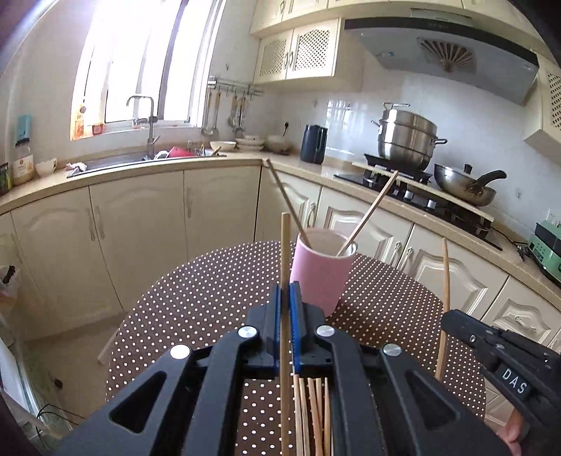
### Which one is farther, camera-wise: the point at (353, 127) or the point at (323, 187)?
the point at (353, 127)

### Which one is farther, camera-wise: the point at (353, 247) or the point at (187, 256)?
the point at (187, 256)

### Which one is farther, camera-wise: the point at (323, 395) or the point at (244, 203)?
the point at (244, 203)

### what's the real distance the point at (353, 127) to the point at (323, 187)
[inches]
28.7 inches

